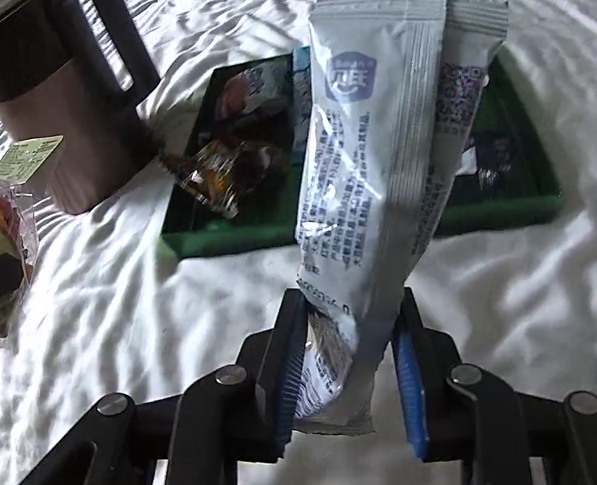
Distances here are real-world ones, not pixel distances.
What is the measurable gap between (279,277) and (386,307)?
0.181 metres

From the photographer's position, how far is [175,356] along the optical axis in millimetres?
266

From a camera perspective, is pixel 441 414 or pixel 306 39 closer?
pixel 441 414

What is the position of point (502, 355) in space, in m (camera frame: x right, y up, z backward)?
(0.122, -0.073, -0.215)

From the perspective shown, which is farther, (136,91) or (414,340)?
(136,91)

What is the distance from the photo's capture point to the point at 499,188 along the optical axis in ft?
0.838

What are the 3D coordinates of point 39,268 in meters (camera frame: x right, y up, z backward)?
(-0.267, -0.034, -0.346)

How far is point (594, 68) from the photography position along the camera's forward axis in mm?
303

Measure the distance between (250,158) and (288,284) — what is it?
105 millimetres

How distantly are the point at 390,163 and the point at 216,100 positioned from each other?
1.110ft

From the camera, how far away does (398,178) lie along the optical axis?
0.081 m

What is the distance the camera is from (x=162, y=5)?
0.607 m

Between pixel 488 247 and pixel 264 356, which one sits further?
pixel 488 247

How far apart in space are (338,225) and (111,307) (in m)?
0.267

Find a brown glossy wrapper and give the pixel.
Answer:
(222, 166)

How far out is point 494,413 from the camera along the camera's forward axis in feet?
0.214

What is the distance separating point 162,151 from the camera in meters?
0.407

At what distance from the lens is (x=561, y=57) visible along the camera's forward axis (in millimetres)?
320

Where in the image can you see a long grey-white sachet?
[371,152]
